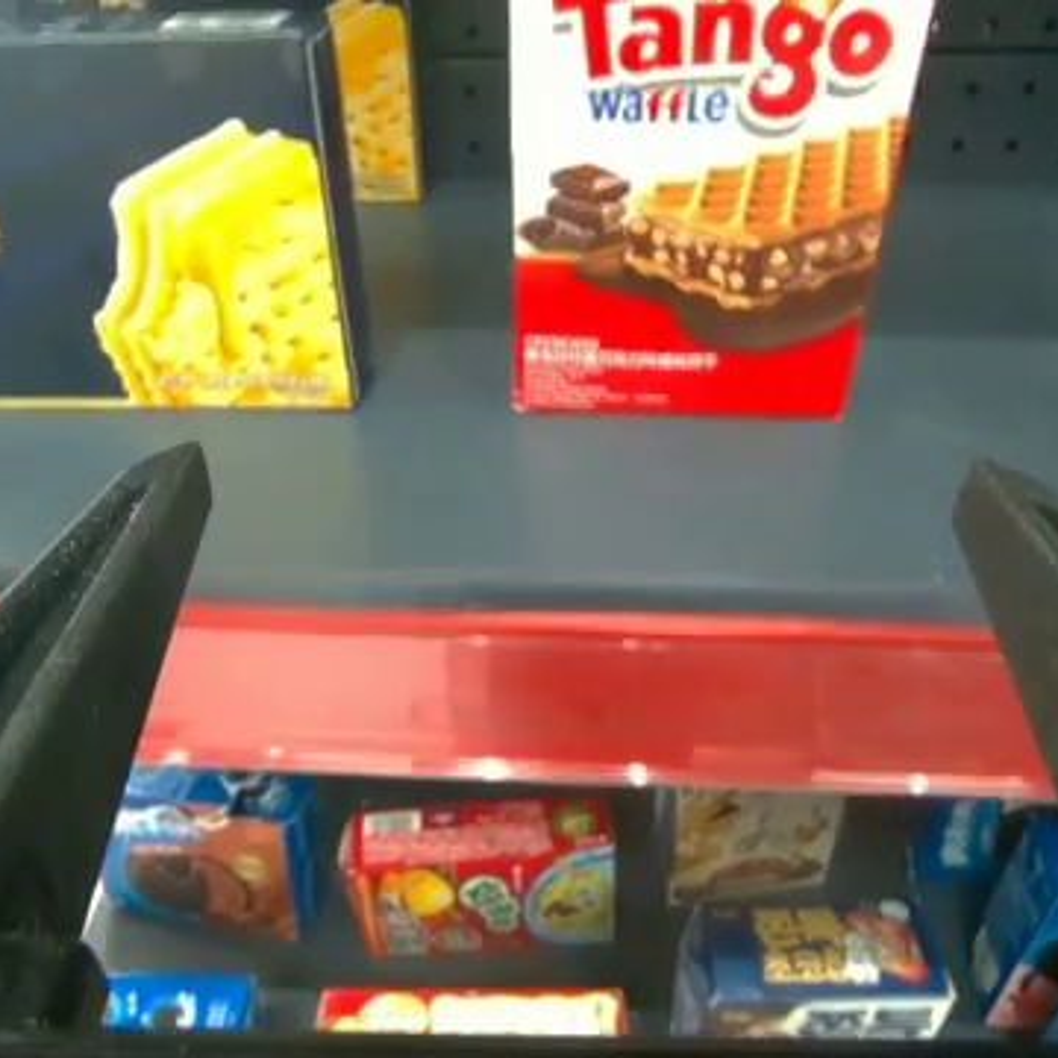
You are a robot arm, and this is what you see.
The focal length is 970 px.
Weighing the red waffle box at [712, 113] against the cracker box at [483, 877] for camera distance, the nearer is the red waffle box.
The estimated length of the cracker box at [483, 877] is 15.5 centimeters.
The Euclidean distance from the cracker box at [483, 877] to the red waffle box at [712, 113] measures 44.3 centimeters.
